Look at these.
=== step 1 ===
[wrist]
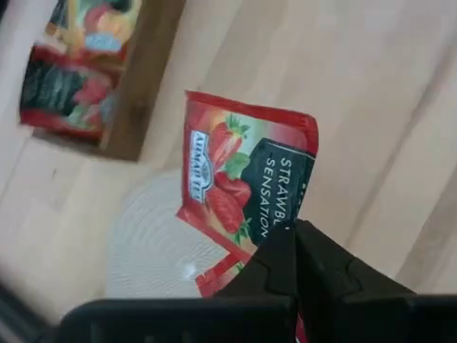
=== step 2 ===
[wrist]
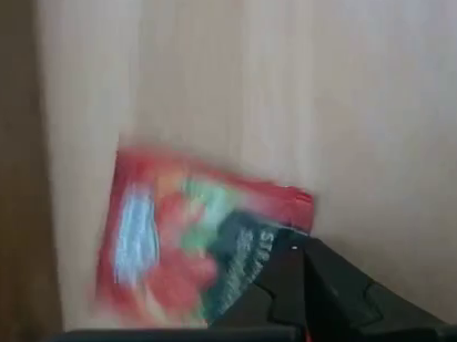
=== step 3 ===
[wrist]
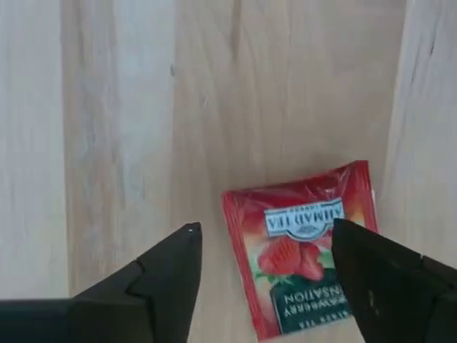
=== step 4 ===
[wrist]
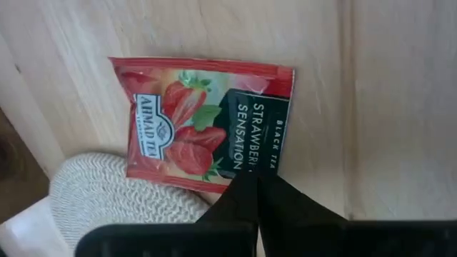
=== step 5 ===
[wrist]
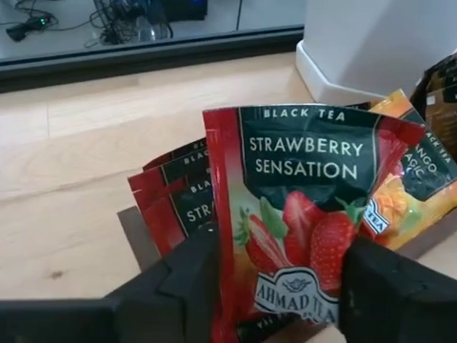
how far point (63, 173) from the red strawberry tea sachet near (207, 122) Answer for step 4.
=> 14.2 cm
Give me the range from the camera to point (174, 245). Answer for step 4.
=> 3.6 cm
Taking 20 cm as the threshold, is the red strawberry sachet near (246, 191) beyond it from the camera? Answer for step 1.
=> No
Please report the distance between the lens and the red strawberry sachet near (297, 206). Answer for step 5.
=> 8.3 cm
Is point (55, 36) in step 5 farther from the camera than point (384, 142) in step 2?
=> Yes
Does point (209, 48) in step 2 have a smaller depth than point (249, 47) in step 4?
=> No
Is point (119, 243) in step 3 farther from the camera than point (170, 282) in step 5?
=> Yes
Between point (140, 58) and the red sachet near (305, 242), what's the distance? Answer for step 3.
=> 10.8 cm
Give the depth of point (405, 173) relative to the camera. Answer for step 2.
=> 9.7 cm
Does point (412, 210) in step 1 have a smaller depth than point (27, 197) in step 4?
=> No
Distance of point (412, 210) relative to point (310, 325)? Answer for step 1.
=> 19.8 cm
